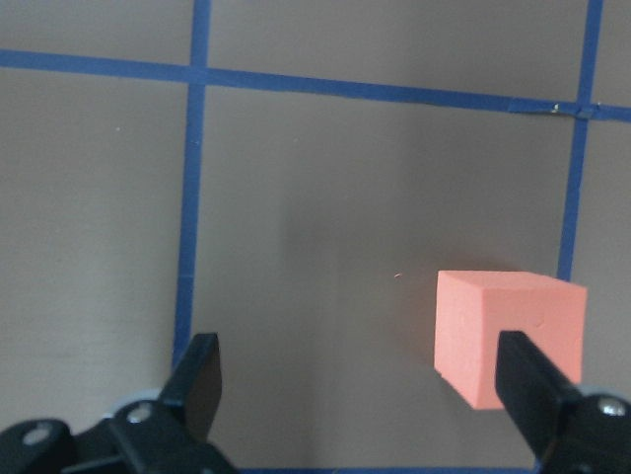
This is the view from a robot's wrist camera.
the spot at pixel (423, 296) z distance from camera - 29.3 centimeters
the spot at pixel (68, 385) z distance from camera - 27.3 centimeters
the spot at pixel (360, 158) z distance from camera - 28.4 centimeters
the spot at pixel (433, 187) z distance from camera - 29.0 centimeters
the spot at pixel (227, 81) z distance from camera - 27.4 centimeters
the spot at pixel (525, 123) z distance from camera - 29.4 centimeters
